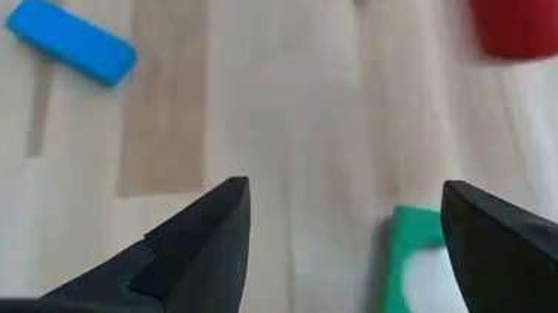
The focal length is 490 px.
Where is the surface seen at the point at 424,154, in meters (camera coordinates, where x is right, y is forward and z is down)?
(0.076, 0.248, -0.001)

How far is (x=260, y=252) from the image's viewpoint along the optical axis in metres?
0.24

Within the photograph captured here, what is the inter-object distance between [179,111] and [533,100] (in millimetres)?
192

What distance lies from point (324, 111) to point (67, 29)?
0.15 m

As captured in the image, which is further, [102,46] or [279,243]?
[102,46]

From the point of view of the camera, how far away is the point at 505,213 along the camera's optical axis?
0.274 feet

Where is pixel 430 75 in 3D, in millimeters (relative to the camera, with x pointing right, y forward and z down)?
(84, 261, -45)

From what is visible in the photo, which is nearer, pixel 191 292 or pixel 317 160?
pixel 191 292

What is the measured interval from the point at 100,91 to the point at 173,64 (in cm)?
4.3

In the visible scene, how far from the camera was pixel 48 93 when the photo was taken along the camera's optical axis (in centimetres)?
27.9

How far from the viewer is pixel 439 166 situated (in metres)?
0.24

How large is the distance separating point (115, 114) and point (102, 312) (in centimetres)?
23.7

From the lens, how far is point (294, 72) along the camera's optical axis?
26.9cm

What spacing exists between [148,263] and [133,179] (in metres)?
0.20

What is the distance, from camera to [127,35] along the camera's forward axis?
0.941ft

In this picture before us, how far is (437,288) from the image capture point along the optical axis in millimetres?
227

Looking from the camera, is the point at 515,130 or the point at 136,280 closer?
the point at 136,280

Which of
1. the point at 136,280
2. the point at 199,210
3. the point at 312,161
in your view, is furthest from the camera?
the point at 312,161

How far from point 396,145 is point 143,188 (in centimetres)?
13.3

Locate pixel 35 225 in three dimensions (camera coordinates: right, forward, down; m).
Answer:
(-0.124, 0.256, 0.035)

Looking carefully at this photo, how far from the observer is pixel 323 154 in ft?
0.83

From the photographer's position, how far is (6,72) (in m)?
0.29

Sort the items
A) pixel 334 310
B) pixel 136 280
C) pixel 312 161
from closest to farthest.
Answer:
pixel 136 280
pixel 334 310
pixel 312 161
